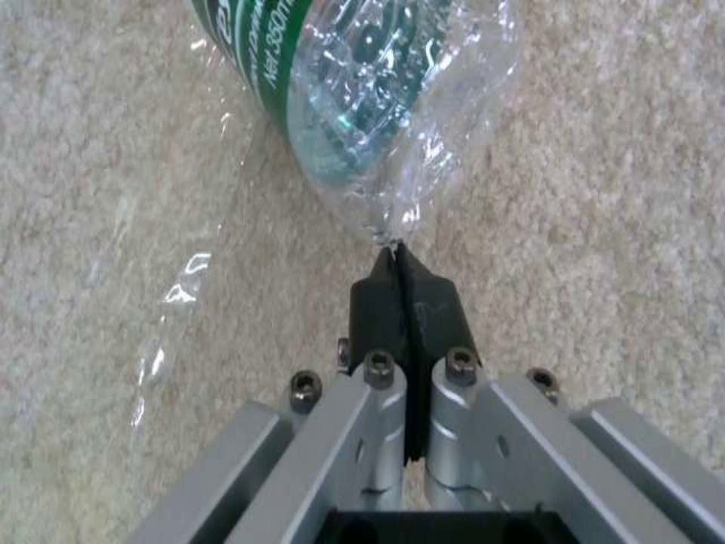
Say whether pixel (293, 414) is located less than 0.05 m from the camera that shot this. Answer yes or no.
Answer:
no
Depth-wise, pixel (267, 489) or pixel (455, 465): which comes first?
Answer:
pixel (267, 489)
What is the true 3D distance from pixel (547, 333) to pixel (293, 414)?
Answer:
0.100 m
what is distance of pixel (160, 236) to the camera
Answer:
0.143 m
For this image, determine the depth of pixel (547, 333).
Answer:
0.136 m
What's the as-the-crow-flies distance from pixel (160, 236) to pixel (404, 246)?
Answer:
0.095 m
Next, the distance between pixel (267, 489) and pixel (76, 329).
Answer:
0.120 m
